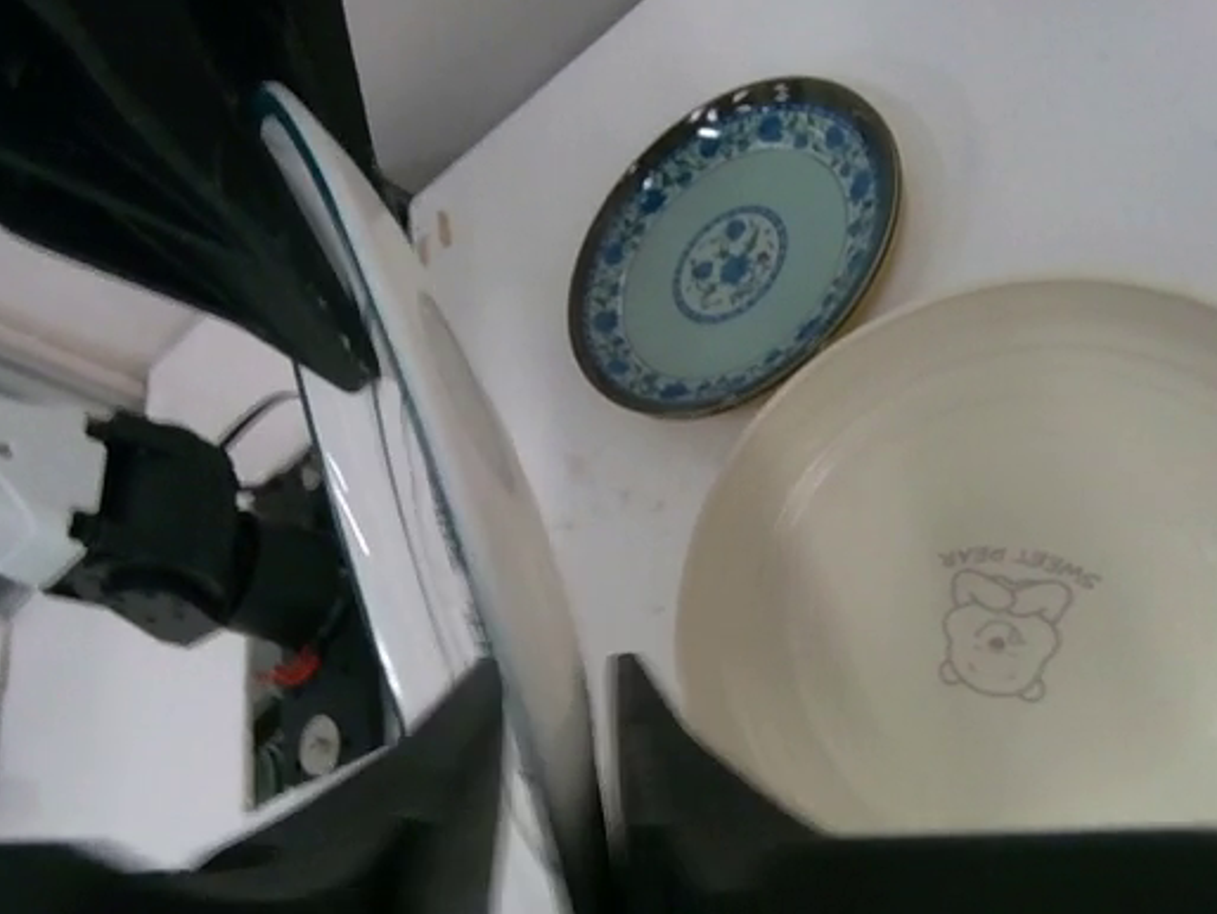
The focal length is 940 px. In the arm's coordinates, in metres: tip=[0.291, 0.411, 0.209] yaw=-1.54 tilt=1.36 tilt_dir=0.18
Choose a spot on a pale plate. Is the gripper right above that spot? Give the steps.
Pale plate: pixel (1016, 571)
Going straight down, the gripper lands at: (924, 813)
Gap right in the image ≈ 0.040 m
Gap up in the image ≈ 0.064 m
Image right, in the arm's axes = (cos(yaw), sin(yaw)) = (cos(-1.54), sin(-1.54)) = (0.031, -1.000)
Image up, in the arm's axes = (-sin(yaw), cos(yaw)) = (1.000, 0.031)
Move = gap right * image right + gap up * image up = 0.040 * (0.031, -1.000) + 0.064 * (1.000, 0.031) = (0.065, -0.038) m
Target = tip + move = (0.291, 0.411) + (0.065, -0.038) = (0.356, 0.373) m
Length of the move = sqrt(0.065^2 + (-0.038)^2) = 0.075 m
Lined up (within 0.02 m)? 0.075 >= 0.02, so no
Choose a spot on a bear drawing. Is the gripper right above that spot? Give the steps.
Bear drawing: pixel (1000, 623)
Going straight down, the gripper lands at: (924, 813)
Gap right in the image ≈ 0.032 m
Gap up in the image ≈ 0.050 m
Image right, in the arm's axes = (cos(yaw), sin(yaw)) = (cos(-1.54), sin(-1.54)) = (0.031, -1.000)
Image up, in the arm's axes = (-sin(yaw), cos(yaw)) = (1.000, 0.031)
Move = gap right * image right + gap up * image up = 0.032 * (0.031, -1.000) + 0.050 * (1.000, 0.031) = (0.051, -0.030) m
Target = tip + move = (0.291, 0.411) + (0.051, -0.030) = (0.342, 0.381) m
Length of the move = sqrt(0.051^2 + (-0.030)^2) = 0.059 m
Lined up (within 0.02 m)? 0.059 >= 0.02, so no
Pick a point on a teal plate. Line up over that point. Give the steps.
Teal plate: pixel (737, 245)
Going straight down, the gripper lands at: (924, 813)
Gap right in the image ≈ -0.037 m
Gap up in the image ≈ 0.231 m
Image right, in the arm's axes = (cos(yaw), sin(yaw)) = (cos(-1.54), sin(-1.54)) = (0.031, -1.000)
Image up, in the arm's axes = (-sin(yaw), cos(yaw)) = (1.000, 0.031)
Move = gap right * image right + gap up * image up = -0.037 * (0.031, -1.000) + 0.231 * (1.000, 0.031) = (0.230, 0.044) m
Target = tip + move = (0.291, 0.411) + (0.230, 0.044) = (0.521, 0.455) m
Length of the move = sqrt(0.230^2 + 0.044^2) = 0.234 m
Lined up already (within 0.02 m)? 0.234 >= 0.02, so no
